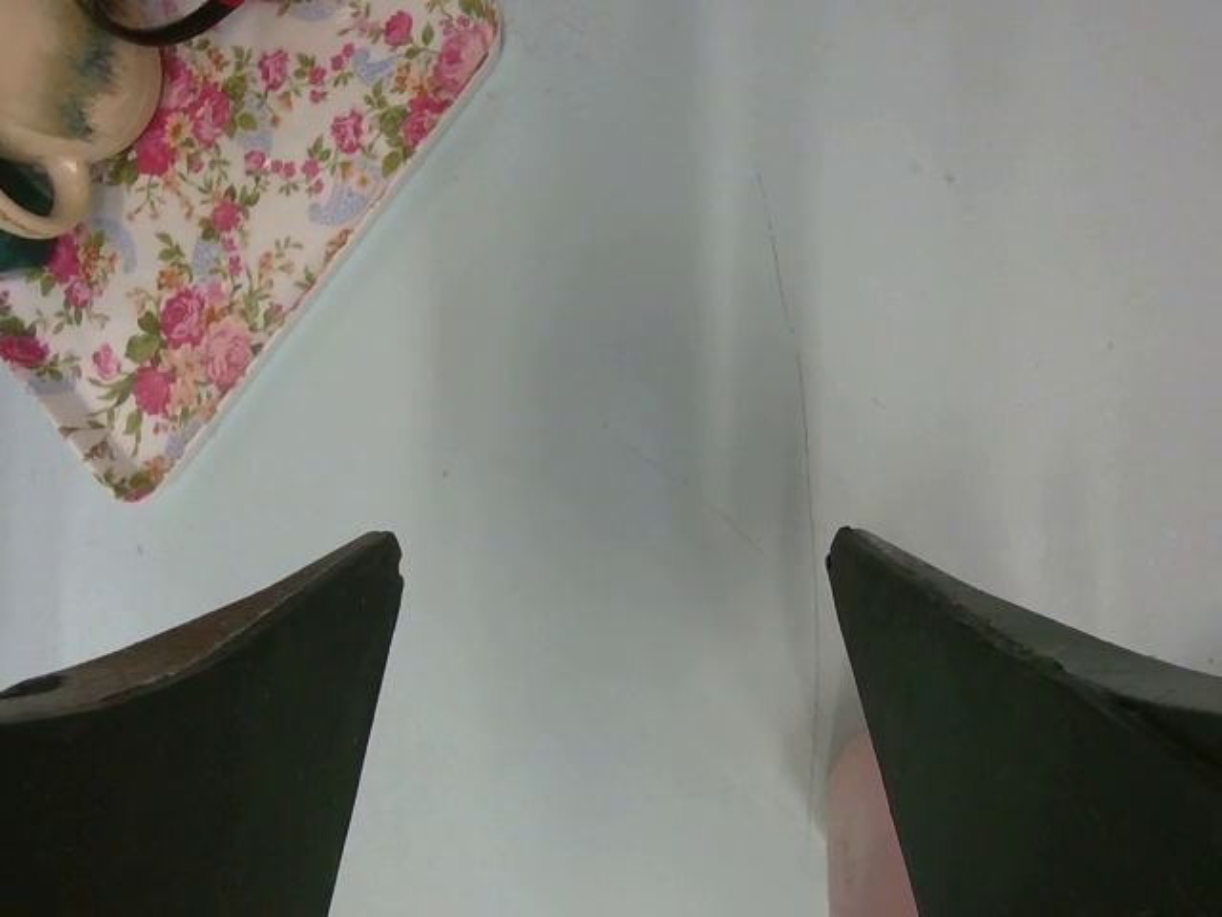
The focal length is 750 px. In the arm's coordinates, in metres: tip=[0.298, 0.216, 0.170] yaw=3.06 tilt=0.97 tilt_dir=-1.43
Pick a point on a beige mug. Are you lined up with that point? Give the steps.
Beige mug: pixel (79, 86)
Spot straight below the gripper: (740, 521)
Offset right in the picture ≈ -0.264 m
Offset up in the picture ≈ 0.184 m
Picture right, in the arm's axes = (cos(yaw), sin(yaw)) = (cos(3.06), sin(3.06)) = (-0.997, 0.082)
Picture up, in the arm's axes = (-sin(yaw), cos(yaw)) = (-0.082, -0.997)
Move = offset right · picture right + offset up · picture up = -0.264 · (-0.997, 0.082) + 0.184 · (-0.082, -0.997) = (0.248, -0.205) m
New position = tip + move = (0.298, 0.216) + (0.248, -0.205) = (0.546, 0.011) m
Length of the move = √(0.248² + (-0.205)²) = 0.322 m
Lined up (within 0.02 m)? 0.322 ≥ 0.02, so no
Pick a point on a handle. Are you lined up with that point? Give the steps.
Handle: pixel (69, 176)
Spot straight below the gripper: (740, 521)
Offset right in the picture ≈ -0.298 m
Offset up in the picture ≈ 0.159 m
Picture right, in the arm's axes = (cos(yaw), sin(yaw)) = (cos(3.06), sin(3.06)) = (-0.997, 0.082)
Picture up, in the arm's axes = (-sin(yaw), cos(yaw)) = (-0.082, -0.997)
Move = offset right · picture right + offset up · picture up = -0.298 · (-0.997, 0.082) + 0.159 · (-0.082, -0.997) = (0.284, -0.183) m
New position = tip + move = (0.298, 0.216) + (0.284, -0.183) = (0.582, 0.033) m
Length of the move = √(0.284² + (-0.183)²) = 0.338 m
Lined up (within 0.02 m)? 0.338 ≥ 0.02, so no
